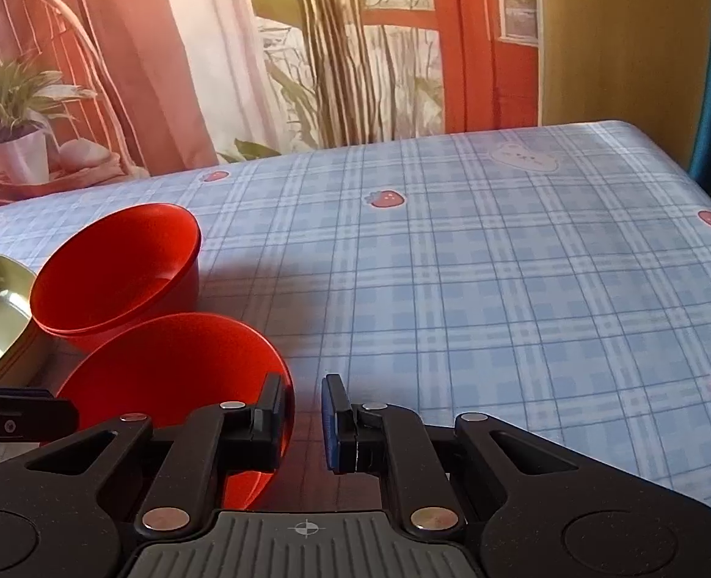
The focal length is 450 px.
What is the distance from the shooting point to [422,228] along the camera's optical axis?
330 millimetres

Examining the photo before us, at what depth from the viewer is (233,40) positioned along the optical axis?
0.458m

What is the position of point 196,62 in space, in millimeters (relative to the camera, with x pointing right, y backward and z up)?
(-185, -479, 273)

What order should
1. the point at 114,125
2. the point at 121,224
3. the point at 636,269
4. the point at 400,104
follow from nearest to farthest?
the point at 636,269
the point at 121,224
the point at 400,104
the point at 114,125

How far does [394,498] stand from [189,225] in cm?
25.2

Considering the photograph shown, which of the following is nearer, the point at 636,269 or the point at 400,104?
the point at 636,269

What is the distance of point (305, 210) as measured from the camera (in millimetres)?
369

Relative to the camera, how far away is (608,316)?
0.246 m

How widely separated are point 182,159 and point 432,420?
0.517 meters

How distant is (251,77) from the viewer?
19.24 inches

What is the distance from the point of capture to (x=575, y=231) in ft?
0.998

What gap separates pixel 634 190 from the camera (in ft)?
1.088

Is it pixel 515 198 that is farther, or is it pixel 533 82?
pixel 533 82

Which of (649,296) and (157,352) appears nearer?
(157,352)

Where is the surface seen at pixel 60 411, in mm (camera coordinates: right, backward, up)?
(-129, -167, -56)

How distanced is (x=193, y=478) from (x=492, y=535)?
1.79 inches

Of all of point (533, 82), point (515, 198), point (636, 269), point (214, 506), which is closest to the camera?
point (214, 506)

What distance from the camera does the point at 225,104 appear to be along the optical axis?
0.515 meters

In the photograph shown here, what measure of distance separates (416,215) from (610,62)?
414 mm

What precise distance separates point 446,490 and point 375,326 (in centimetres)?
20.2

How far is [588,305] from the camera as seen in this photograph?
0.254 metres

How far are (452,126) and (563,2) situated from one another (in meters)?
0.205

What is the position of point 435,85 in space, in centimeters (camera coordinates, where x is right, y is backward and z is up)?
(9.2, -46.3, 22.0)
